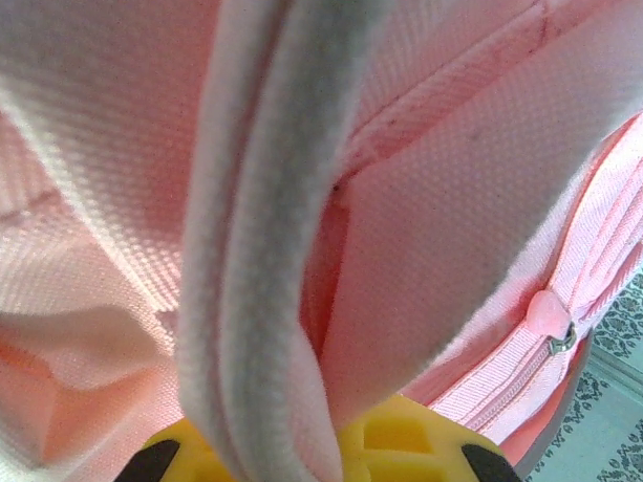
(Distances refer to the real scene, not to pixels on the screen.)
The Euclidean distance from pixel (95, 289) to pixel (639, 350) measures 35 inches.
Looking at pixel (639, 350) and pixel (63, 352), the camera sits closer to pixel (63, 352).
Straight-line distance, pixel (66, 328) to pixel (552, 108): 4 inches.
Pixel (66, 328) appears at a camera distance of 3 inches.
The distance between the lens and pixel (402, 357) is 3 inches.
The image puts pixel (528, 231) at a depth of 3 inches.
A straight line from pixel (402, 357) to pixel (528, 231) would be 1 inch long.
